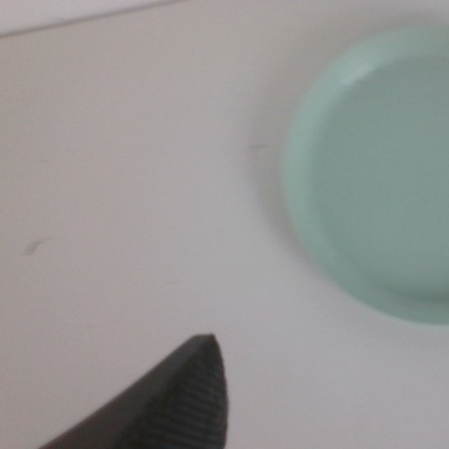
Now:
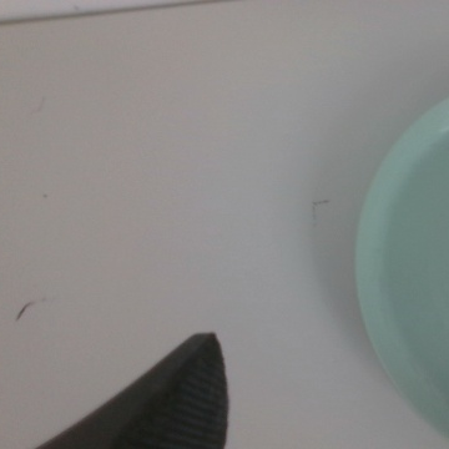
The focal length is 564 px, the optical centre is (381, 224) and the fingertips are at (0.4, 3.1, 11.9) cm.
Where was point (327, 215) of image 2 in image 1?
[265, 155]
